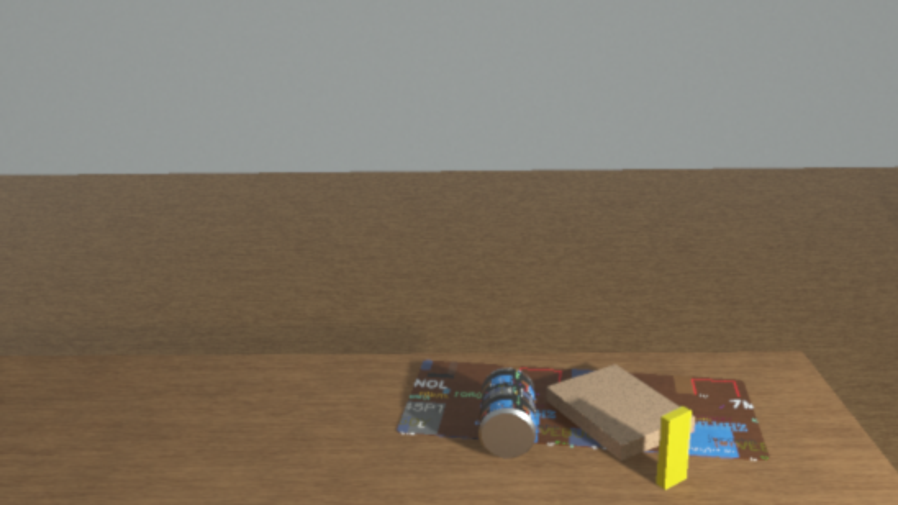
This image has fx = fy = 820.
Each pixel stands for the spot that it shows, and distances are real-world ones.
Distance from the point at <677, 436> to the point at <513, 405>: 204 millimeters
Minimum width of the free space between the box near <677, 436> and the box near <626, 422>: 53 millimeters
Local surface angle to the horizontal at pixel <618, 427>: 0°
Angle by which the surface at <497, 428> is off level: 90°
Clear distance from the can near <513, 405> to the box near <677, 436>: 153 millimeters
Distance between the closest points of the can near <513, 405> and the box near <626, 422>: 38 millimeters
